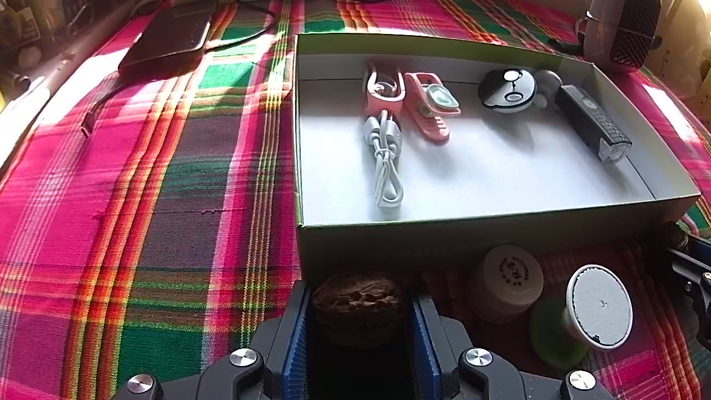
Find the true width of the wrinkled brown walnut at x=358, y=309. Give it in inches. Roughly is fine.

1

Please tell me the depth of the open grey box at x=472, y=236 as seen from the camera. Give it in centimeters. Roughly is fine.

12

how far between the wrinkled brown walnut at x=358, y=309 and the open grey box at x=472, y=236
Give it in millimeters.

48

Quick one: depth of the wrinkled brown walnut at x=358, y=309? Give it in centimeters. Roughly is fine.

10

